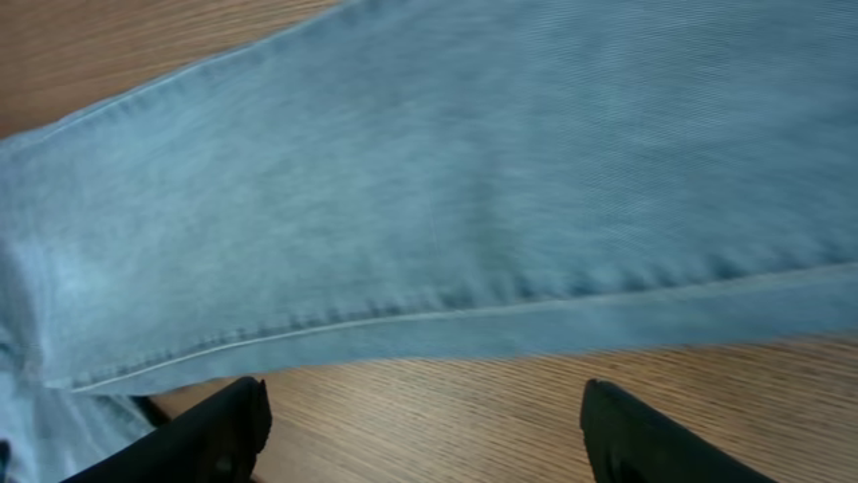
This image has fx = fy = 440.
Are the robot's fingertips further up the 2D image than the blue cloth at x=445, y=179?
No.
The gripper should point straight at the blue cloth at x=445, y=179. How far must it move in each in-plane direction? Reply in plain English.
Slide 8 millimeters right and 17 millimeters up.
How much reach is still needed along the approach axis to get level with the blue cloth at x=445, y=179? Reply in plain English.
111 millimeters along the approach axis.
